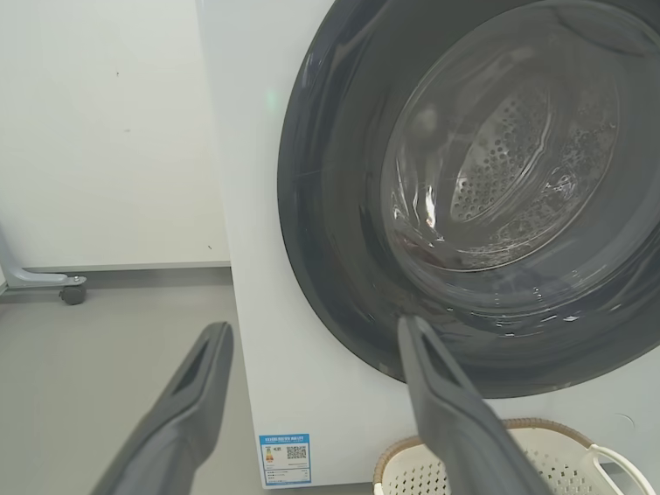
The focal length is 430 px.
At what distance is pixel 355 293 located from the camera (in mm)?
439

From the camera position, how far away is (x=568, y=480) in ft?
1.788

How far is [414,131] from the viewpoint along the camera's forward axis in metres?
0.425

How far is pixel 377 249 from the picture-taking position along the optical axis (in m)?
0.448

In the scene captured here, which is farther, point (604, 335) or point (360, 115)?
point (604, 335)

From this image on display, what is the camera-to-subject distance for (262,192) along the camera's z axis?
39.9cm

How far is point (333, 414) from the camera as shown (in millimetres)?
530

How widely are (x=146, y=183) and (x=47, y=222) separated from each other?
0.891 feet

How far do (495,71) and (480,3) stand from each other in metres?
0.072

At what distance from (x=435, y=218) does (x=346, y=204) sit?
4.86 inches

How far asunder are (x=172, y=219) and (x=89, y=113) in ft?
0.945

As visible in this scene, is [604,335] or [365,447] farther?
[365,447]

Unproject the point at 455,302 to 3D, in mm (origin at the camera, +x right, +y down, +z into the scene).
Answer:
(142, 63, 492)

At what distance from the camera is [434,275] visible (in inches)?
19.42

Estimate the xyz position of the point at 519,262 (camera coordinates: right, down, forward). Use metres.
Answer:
(0.224, 0.019, 0.521)

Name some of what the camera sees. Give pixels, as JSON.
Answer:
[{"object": "basket", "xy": [620, 472]}]

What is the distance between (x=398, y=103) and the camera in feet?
1.303

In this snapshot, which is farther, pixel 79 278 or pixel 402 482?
pixel 79 278
